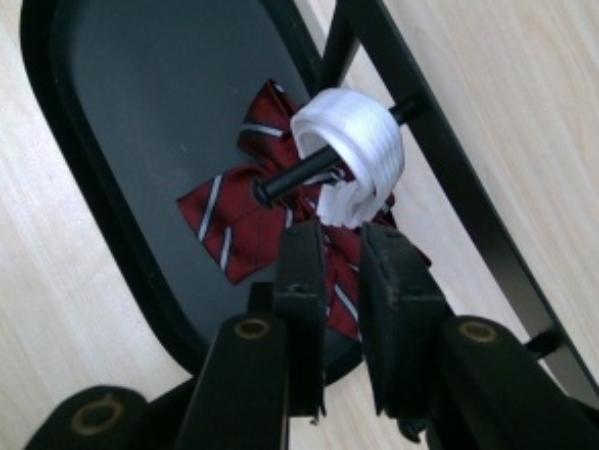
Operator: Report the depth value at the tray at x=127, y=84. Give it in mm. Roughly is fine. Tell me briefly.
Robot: 273 millimetres from the camera.
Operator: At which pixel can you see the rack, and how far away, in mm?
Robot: x=442, y=152, 103 millimetres
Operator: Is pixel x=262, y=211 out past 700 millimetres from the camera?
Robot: No.
